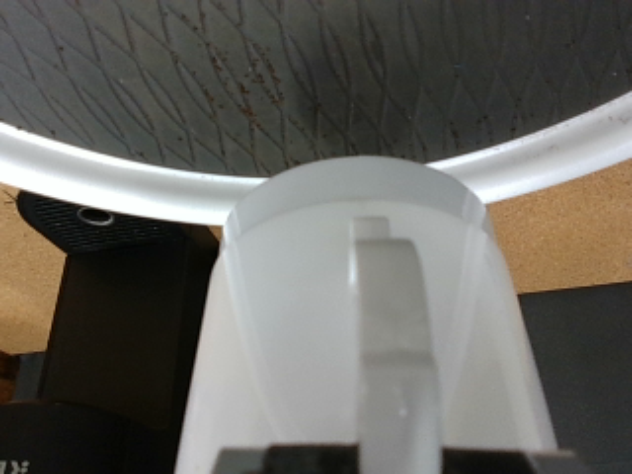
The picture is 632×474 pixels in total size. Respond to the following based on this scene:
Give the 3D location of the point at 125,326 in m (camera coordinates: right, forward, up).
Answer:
(-0.165, 0.500, -0.075)

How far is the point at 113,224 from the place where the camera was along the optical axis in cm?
50.4

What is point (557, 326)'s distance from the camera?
68.8cm

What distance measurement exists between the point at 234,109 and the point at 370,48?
44mm

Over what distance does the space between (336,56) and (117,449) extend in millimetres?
313

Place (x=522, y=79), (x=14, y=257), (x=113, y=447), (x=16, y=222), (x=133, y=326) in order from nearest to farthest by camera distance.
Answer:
1. (x=522, y=79)
2. (x=113, y=447)
3. (x=133, y=326)
4. (x=16, y=222)
5. (x=14, y=257)

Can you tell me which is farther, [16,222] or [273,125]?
[16,222]

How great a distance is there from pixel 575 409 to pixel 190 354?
415 mm

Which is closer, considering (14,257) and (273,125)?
(273,125)

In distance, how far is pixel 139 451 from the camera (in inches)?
15.55

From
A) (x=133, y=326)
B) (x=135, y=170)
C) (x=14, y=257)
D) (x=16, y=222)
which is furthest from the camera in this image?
(x=14, y=257)

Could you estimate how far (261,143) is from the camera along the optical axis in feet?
0.608

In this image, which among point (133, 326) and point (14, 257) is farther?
point (14, 257)

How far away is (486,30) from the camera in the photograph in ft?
0.486

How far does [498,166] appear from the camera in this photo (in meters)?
0.185

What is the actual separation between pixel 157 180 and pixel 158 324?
324 mm

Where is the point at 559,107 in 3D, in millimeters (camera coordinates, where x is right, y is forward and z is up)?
(65, 170, 36)

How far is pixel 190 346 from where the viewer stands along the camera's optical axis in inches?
19.43

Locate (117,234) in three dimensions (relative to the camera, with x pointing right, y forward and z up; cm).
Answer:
(-17.9, 51.9, 0.2)

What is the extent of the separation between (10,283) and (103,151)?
0.557 metres

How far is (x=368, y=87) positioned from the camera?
0.165 m

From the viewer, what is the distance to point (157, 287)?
512mm

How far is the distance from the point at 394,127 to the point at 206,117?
2.16 inches
